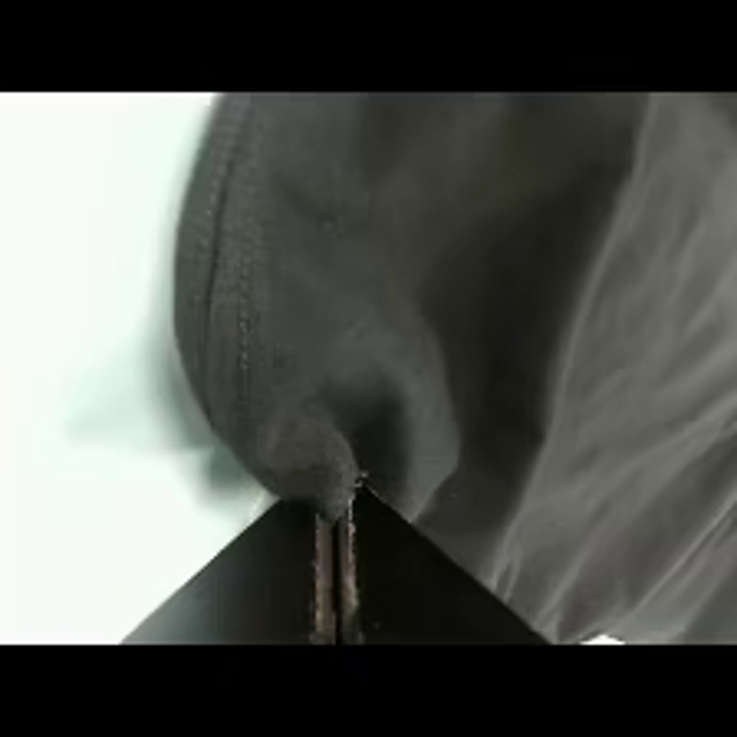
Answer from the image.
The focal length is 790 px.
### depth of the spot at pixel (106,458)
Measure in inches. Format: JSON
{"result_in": 5.9}

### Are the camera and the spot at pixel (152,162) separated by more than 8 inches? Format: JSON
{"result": false}

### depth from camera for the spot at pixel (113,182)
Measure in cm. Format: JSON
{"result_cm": 12.4}

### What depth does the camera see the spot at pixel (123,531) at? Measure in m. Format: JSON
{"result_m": 0.160}

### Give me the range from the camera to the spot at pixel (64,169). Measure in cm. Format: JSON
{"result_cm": 11.8}

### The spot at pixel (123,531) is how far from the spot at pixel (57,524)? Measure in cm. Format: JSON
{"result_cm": 1.5}

